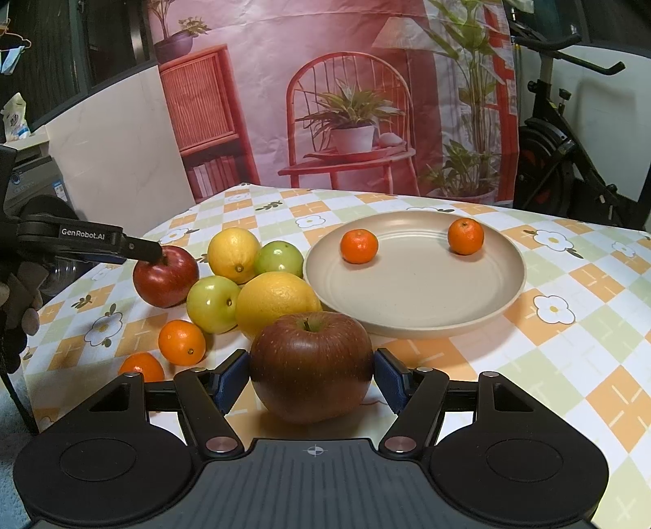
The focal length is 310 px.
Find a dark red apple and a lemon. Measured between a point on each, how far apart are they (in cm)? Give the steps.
Dark red apple: at (310, 368), depth ≈ 11.6 cm
Lemon: at (274, 294), depth ≈ 19.3 cm
Difference in the image plane ≈ 3.5 cm
Depth difference = 19.3 - 11.6 = 7.7 cm
Total distance = sqrt(difference in the image plane^2 + depth difference^2) = sqrt(3.5^2 + 7.7^2) = 8.5 cm
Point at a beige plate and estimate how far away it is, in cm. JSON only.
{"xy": [417, 289], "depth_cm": 25.0}
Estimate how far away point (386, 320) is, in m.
0.23
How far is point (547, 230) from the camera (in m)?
0.30
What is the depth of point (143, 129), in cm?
96.6
